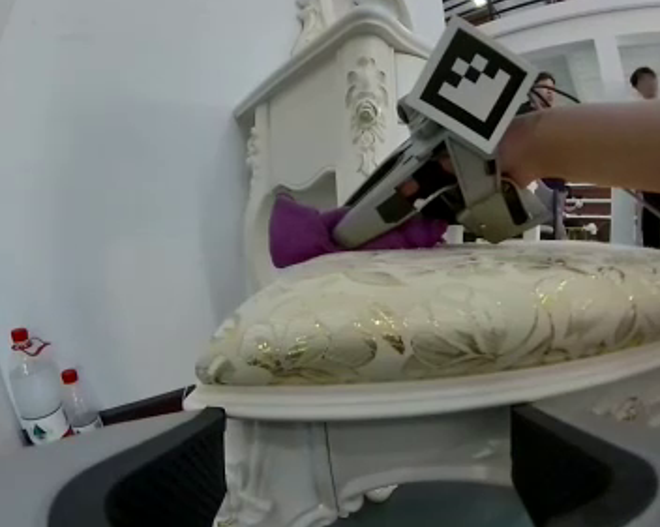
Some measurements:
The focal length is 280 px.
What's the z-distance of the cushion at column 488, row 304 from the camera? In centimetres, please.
8.8 centimetres

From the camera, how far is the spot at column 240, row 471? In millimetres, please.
102 millimetres

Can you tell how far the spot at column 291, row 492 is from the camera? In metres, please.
0.100 metres

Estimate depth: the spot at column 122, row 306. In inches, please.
21.4 inches

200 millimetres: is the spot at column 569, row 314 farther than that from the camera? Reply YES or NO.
NO

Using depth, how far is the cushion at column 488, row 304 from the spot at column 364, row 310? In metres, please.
0.044 metres

